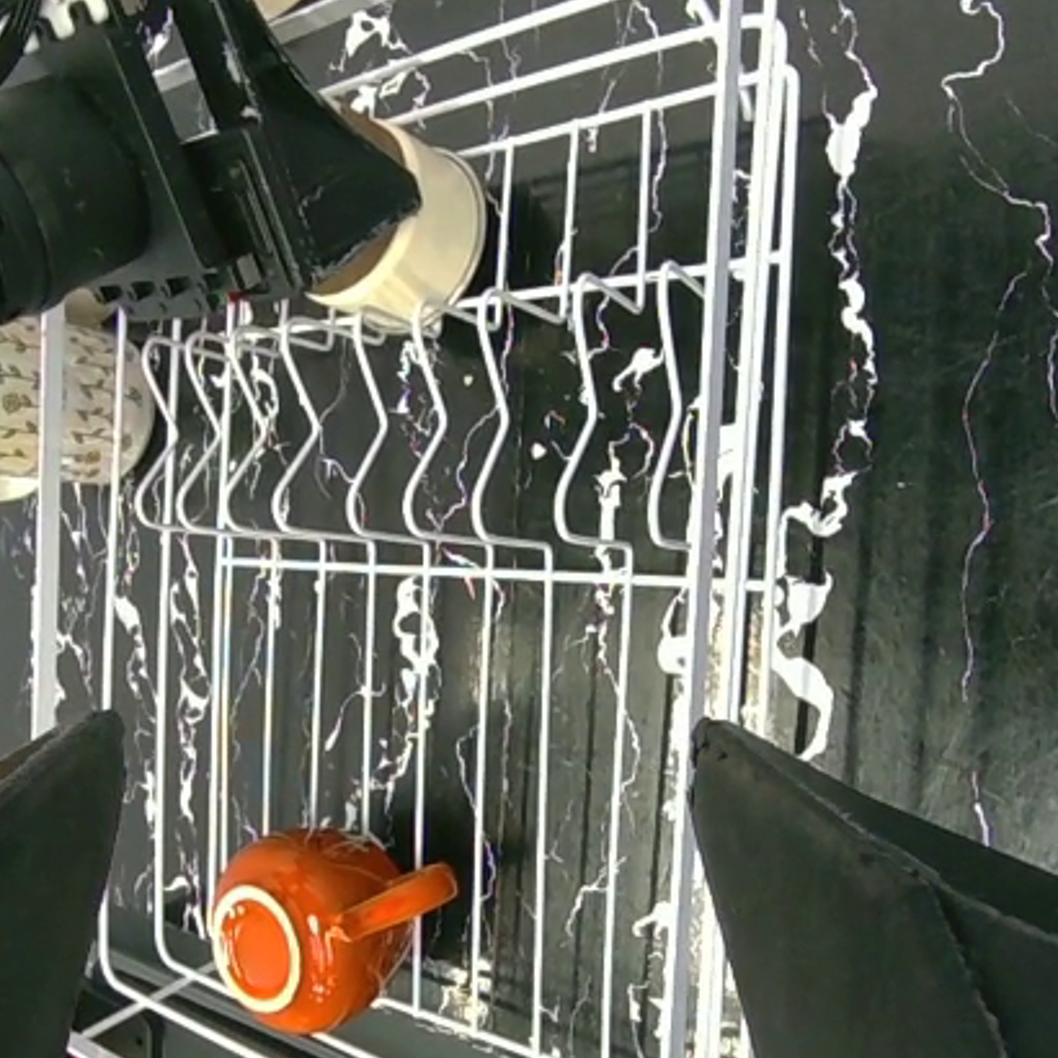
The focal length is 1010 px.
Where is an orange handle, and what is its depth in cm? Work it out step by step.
Pixel: (421, 891)
Edges: (337, 933), (452, 875)
Size in pixels = √((452 - 337)² + (933 - 875)²) = 129 px
Actual size ≈ 5.0 cm
Depth = focal length · actual size / size in pixels = 1010 · 5.0 / 129 = 39.1 cm
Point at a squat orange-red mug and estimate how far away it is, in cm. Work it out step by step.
Pixel: (313, 907)
Edges: (245, 1005), (372, 839)
Size in pixels = √((372 - 245)² + (1005 - 839)²) = 209 px
Actual size ≈ 8.3 cm
Depth = focal length · actual size / size in pixels = 1010 · 8.3 / 209 = 40.1 cm
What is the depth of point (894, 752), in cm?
32.9
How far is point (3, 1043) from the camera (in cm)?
10.5
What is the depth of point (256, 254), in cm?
30.9
